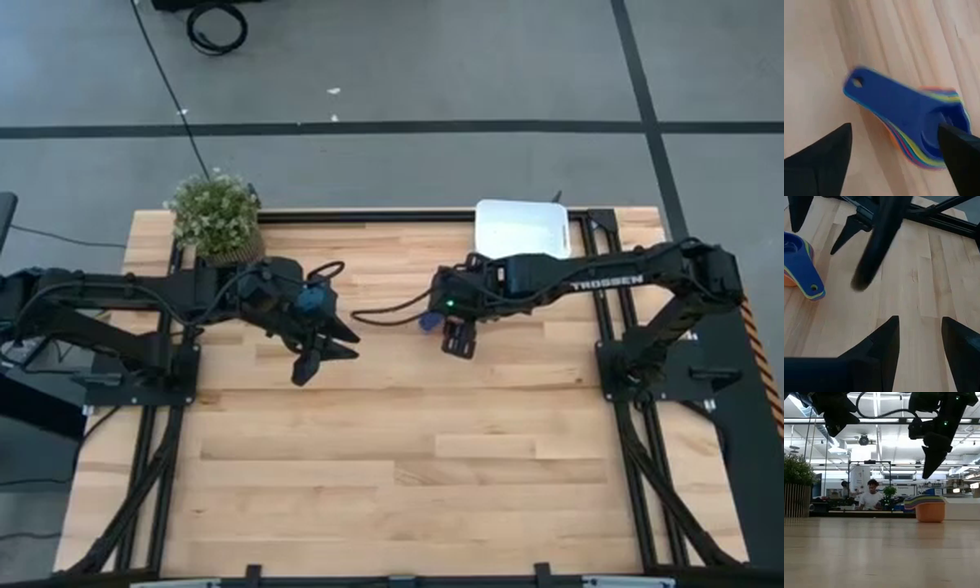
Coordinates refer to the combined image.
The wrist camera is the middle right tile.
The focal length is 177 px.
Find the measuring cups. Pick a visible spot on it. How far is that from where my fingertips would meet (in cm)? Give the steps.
Where the fingertips would meet: pixel (924, 326), depth ≈ 11.0 cm
Measuring cups: pixel (786, 261), depth ≈ 27.2 cm
Forward = object depth − fingertip depth = 27.2 − 11.0 = 16.2 cm
Right of the fingertips ≈ -20.0 cm
Down from the fingertips ≈ -7.3 cm
Distance = √(forward² + right² + down²) = √(16.2² + (-20.0)² + (-7.3)²) = 26.8 cm
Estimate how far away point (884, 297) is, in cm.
38.2
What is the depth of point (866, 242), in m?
0.458
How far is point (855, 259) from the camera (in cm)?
41.4
